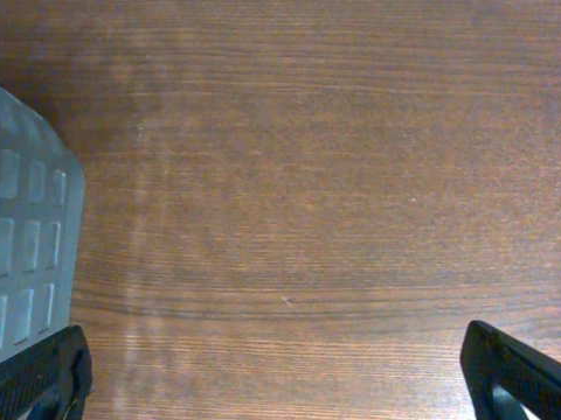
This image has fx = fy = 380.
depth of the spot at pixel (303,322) ~26.3 cm
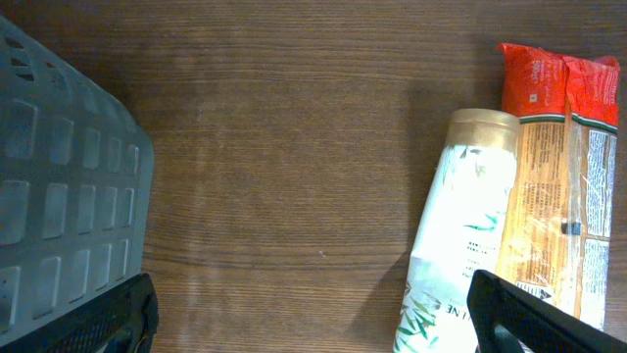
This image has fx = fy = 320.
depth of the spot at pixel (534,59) ~23.7 cm
